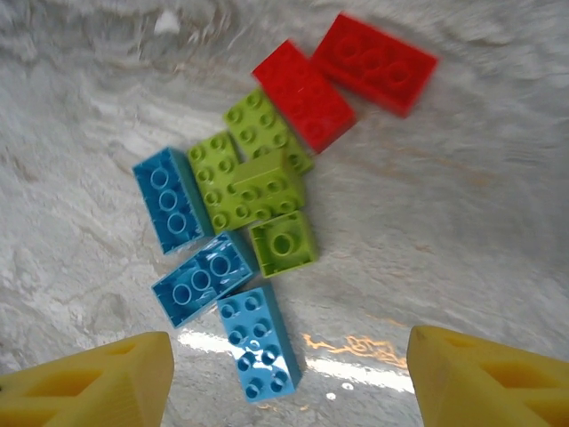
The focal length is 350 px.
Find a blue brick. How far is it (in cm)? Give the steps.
Position in the image: (164, 177)
Opposite edges: (156, 153), (189, 242)
Apparent size = √((189 - 156)² + (242 - 153)²) = 95 px
Actual size ≈ 6.2 cm
Depth = focal length · actual size / apparent size = 350 · 6.2 / 95 = 22.8 cm
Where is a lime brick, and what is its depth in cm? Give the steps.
Position in the image: (260, 129)
Opposite edges: (246, 155), (287, 125)
Apparent size = √((287 - 246)² + (155 - 125)²) = 51 px
Actual size ≈ 3.2 cm
Depth = focal length · actual size / apparent size = 350 · 3.2 / 51 = 22.0 cm
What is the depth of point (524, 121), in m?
0.19
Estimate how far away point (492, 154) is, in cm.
19.5
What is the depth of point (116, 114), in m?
0.26
